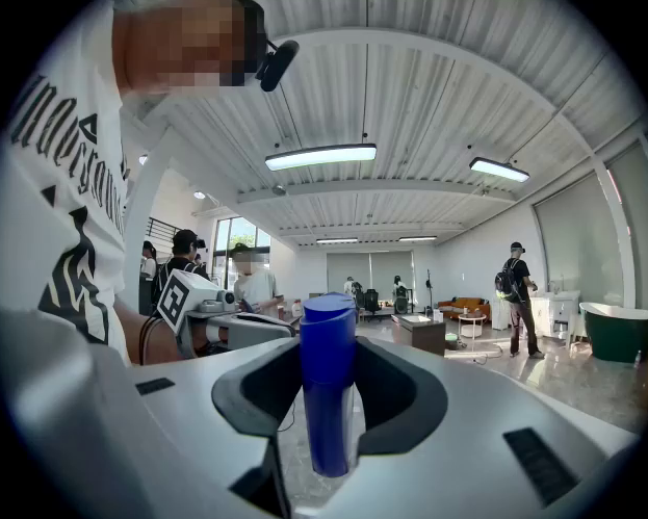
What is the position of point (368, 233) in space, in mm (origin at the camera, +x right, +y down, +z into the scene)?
(1464, -856, 4989)

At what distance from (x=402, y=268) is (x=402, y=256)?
0.504 metres

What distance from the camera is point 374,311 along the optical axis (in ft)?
17.981

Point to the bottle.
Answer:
(327,388)

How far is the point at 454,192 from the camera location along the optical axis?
6.864ft

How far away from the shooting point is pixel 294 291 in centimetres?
598.7

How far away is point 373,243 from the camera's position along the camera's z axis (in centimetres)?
593.7

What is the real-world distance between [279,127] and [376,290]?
5703 millimetres

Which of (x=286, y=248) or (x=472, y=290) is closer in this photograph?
(x=472, y=290)

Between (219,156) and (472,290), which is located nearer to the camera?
(219,156)

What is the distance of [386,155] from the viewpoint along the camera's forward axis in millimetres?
1798

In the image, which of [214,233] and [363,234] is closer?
[363,234]

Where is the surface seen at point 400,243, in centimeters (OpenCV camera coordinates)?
(301.6, -61.8, 575.7)

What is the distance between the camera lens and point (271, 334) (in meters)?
0.176

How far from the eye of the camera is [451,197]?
8.420ft

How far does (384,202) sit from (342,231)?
1.542 m

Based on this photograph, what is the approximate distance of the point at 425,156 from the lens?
67.05 inches

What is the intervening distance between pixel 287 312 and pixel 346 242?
3436 mm
